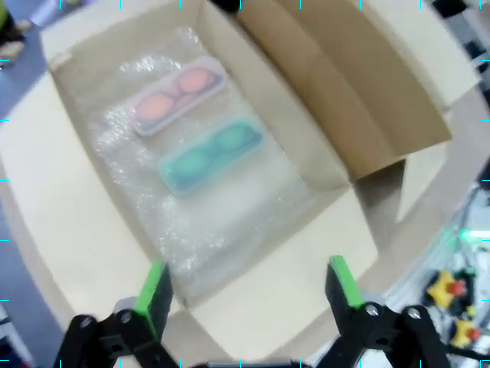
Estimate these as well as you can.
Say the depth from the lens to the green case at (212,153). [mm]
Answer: 390
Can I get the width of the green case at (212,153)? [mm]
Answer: 64
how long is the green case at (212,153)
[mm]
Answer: 159
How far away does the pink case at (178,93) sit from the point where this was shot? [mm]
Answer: 414
